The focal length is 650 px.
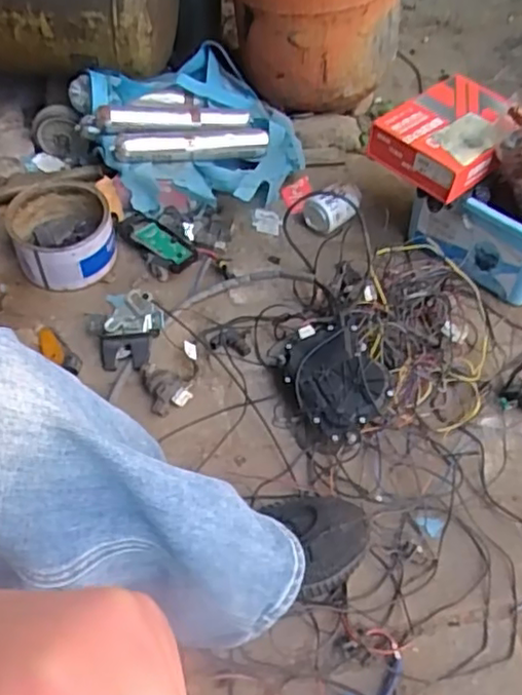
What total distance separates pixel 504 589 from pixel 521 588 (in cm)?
2.0

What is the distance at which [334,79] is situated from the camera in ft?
3.783

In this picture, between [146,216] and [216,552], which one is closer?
[216,552]

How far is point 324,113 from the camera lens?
1.257 meters

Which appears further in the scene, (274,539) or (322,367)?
(322,367)

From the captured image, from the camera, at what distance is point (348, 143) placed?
4.118ft

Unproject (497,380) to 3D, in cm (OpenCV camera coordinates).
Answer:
(31.9, 4.2, 88.5)

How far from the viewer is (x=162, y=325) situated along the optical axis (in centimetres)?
91.3

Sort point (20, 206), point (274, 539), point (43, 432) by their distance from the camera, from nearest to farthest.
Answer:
point (43, 432) < point (274, 539) < point (20, 206)

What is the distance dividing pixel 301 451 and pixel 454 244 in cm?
41.2

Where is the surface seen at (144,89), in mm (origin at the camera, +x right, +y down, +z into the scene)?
(-205, -454, 1113)

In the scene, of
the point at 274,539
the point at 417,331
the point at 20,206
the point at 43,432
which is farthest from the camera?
the point at 20,206

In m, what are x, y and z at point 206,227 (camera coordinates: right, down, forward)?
(-0.091, -0.200, 1.061)

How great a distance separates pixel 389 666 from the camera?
2.223 ft

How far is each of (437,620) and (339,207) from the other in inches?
23.91

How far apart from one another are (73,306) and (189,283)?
0.583 ft

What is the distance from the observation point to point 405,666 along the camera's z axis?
679 mm

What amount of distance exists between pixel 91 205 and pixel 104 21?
0.943 ft

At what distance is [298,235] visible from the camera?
1094mm

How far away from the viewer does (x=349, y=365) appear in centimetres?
83.6

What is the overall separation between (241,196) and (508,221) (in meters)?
0.392

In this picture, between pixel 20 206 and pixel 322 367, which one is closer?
pixel 322 367

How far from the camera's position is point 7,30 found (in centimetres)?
100.8
